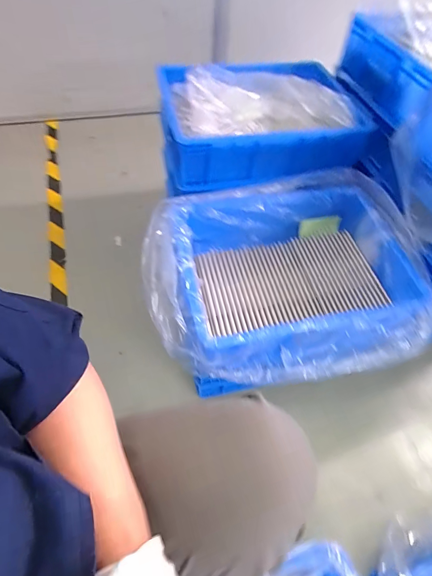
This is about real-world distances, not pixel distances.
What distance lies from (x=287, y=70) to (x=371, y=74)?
0.183 metres

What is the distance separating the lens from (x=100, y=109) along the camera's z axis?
51.04 inches

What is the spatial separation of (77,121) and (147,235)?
1.097m

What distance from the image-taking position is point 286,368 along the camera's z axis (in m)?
0.533

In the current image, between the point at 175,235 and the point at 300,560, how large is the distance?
0.563m

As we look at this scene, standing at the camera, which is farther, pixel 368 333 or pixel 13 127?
pixel 13 127

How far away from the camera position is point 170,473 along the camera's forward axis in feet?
0.986

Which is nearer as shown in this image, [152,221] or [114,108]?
[152,221]

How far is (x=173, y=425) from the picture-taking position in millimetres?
328

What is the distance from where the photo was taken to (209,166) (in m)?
0.625

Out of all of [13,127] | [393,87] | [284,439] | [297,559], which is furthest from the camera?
[13,127]

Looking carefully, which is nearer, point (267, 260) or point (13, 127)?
point (267, 260)

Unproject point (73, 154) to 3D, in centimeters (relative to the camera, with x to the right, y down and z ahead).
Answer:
(-55.3, -51.9, 121.9)

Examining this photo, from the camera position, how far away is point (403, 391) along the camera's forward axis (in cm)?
79.8

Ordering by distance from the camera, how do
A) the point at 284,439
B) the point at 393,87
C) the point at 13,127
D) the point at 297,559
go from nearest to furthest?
the point at 284,439
the point at 297,559
the point at 393,87
the point at 13,127

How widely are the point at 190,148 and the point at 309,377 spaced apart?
0.463m

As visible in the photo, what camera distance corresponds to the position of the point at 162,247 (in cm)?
53.7

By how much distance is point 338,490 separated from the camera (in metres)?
0.672

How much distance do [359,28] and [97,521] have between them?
0.927 meters

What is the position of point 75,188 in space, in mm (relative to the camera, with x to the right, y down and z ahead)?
(-567, -404, 1272)

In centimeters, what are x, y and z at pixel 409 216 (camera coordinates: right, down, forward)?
(32.9, -12.1, 53.5)

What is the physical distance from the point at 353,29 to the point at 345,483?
990mm

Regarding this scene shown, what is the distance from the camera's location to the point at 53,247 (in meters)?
0.932
